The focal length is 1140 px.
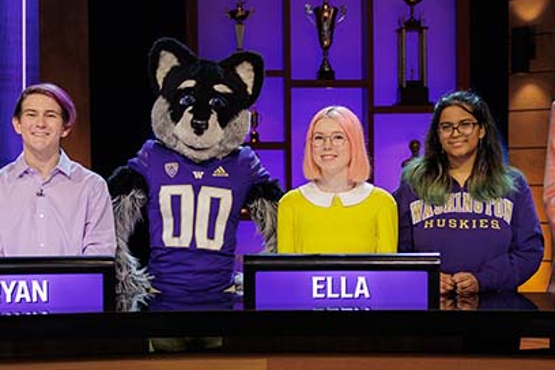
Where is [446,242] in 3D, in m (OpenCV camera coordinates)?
(0.46, 0.16, 3.11)

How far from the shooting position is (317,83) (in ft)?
25.2

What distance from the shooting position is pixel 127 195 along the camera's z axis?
10.2 ft

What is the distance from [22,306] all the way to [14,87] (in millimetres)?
2880

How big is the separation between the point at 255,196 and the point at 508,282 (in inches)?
28.6

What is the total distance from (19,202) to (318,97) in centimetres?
478

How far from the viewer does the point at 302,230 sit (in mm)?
3134

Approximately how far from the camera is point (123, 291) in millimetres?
2927

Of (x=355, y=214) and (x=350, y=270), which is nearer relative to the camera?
(x=350, y=270)

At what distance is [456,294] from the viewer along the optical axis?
9.12ft

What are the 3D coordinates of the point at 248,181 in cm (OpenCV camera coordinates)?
(-8, -1, 316)

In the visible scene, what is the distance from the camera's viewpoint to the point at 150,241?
3143 millimetres

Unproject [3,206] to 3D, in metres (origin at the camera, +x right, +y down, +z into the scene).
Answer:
(-0.76, 0.06, 3.17)

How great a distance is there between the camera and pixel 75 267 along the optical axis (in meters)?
2.56

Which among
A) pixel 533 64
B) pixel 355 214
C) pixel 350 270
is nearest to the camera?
pixel 350 270

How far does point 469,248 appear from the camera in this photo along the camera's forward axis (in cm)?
310

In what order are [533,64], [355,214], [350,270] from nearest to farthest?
[350,270] → [355,214] → [533,64]

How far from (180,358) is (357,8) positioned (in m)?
5.57

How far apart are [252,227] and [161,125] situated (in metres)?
4.19

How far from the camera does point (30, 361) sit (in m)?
2.59

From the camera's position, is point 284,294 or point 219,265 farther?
point 219,265

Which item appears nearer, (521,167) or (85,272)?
(85,272)

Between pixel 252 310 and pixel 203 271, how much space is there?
610 millimetres
